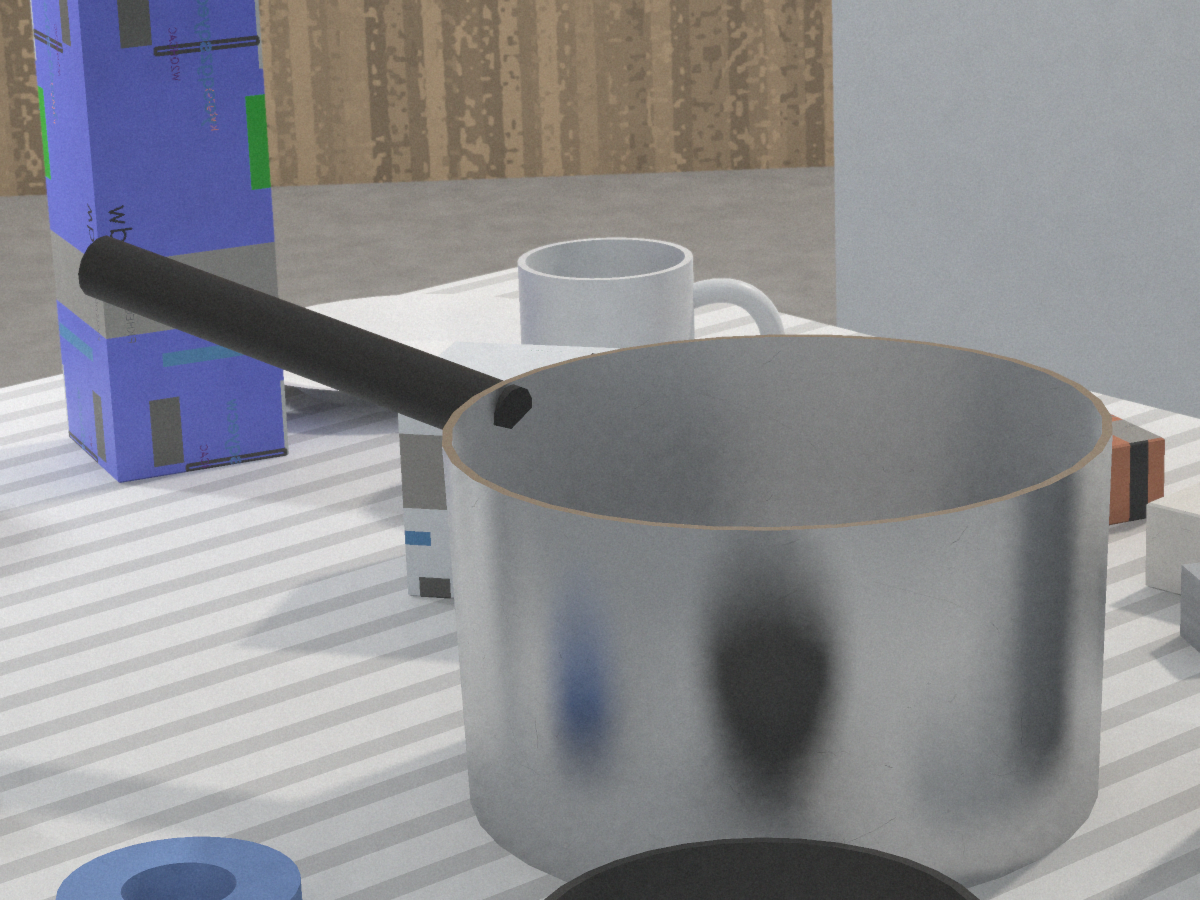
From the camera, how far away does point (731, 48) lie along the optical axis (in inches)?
182.07

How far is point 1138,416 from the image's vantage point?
1.351 metres

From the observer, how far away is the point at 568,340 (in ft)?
4.145

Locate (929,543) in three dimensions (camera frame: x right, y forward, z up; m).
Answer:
(0.090, 0.880, -0.025)

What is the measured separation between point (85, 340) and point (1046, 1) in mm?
568

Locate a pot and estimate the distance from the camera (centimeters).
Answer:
[743, 633], 88.2 centimeters

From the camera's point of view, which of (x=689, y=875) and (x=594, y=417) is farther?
(x=594, y=417)

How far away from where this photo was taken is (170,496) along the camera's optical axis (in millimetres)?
1294

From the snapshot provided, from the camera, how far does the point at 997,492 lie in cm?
103.6

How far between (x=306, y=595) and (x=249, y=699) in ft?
0.334

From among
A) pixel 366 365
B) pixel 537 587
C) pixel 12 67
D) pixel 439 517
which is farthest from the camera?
pixel 12 67

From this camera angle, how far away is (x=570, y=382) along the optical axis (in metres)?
1.039

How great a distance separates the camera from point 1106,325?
1.654 m

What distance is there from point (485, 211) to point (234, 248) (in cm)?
318.2

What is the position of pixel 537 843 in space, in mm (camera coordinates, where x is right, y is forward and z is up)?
(-18, 939, -114)

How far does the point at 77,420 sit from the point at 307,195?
328.3cm

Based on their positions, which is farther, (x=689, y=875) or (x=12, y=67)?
(x=12, y=67)

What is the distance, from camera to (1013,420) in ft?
3.361
